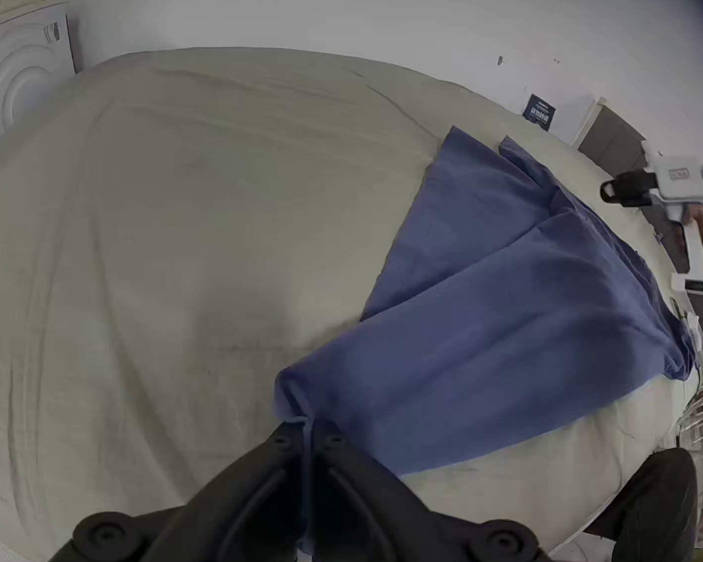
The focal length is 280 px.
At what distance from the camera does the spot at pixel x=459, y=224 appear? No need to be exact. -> It's about 23 cm away.
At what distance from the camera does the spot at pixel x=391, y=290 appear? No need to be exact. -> It's about 17 cm away.
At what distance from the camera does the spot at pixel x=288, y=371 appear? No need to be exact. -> It's about 13 cm away.
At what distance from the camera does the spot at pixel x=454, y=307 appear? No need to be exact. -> It's about 18 cm away.
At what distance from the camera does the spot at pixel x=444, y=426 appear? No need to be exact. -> It's about 13 cm away.
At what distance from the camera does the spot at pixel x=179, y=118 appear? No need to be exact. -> It's about 25 cm away.
